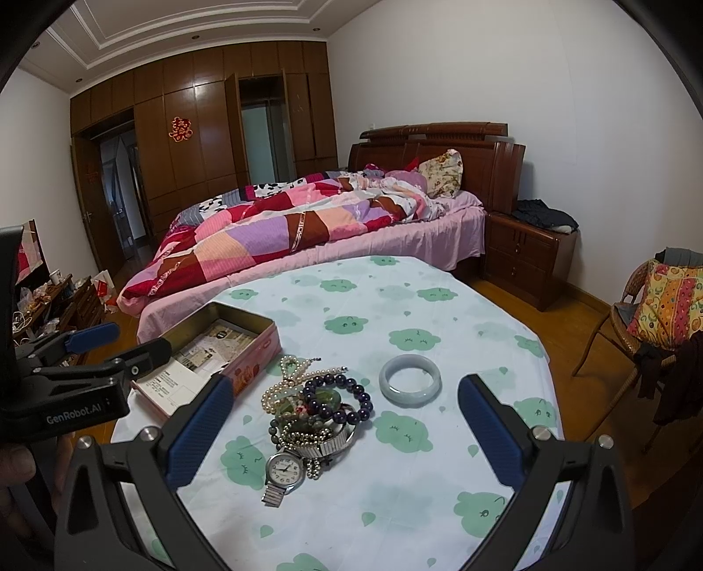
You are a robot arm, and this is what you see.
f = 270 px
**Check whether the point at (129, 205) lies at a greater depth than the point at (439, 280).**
Yes.

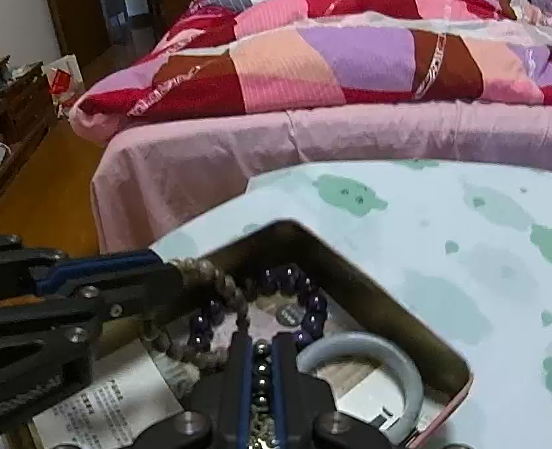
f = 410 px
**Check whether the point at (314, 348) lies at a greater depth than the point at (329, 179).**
No.

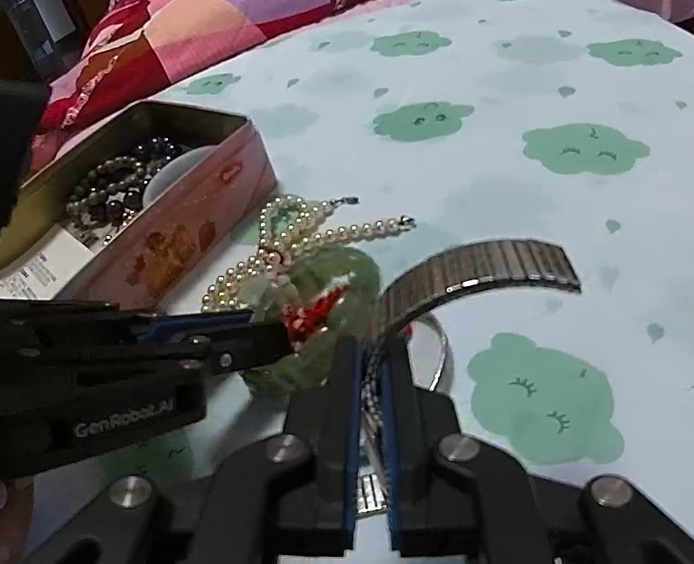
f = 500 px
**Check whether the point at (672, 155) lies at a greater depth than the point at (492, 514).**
Yes.

